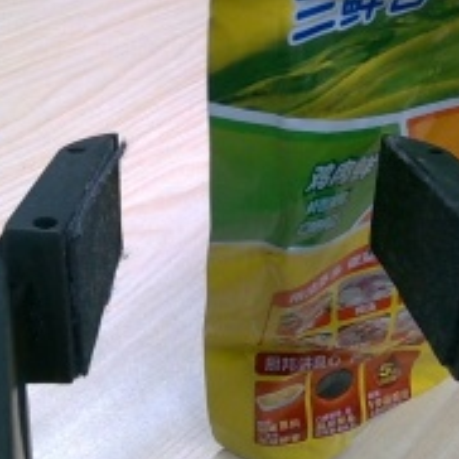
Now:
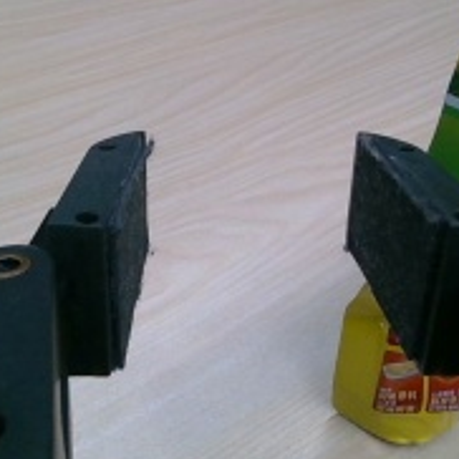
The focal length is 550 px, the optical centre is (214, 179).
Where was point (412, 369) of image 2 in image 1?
[289, 396]
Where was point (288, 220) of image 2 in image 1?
[173, 227]
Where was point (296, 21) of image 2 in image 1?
[185, 4]
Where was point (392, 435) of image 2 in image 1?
out of view
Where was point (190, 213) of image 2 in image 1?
hidden
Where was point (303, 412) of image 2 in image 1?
[187, 451]
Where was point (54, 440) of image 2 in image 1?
on the gripper
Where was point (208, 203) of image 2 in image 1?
hidden
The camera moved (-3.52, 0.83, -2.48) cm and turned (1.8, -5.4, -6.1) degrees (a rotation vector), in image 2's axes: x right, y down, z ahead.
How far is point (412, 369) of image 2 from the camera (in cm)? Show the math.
Match in image 1: (289, 396)
Lens distortion: small
With the camera's turn undone = (289, 396) rotated by (-1.8, 5.4, 6.1) degrees = (319, 430)
Disparity in x = 319 − 412 = -93 px
Pixels from centre = 319 − 214 = 105 px
Depth = (focal length × move right − pixels from centre × move ahead) / disparity = (550 × (-3.52) − 105 × (-2.48)) / (-93) = (-1936 − (-260.4)) / (-93) = -1675.6 / (-93) = 18.0 cm
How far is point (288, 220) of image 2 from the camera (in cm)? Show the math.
Match in image 1: (173, 227)
Lens distortion: small
With the camera's turn undone = (173, 227) rotated by (-1.8, 5.4, 6.1) degrees = (219, 242)
Disparity in x = 219 − 288 = -69 px
Pixels from centre = 219 − 214 = 5 px
Depth = (focal length × move right − pixels from centre × move ahead) / disparity = (550 × (-3.52) − 5 × (-2.48)) / (-69) = (-1936 − (-12.4)) / (-69) = -1923.6 / (-69) = 27.9 cm
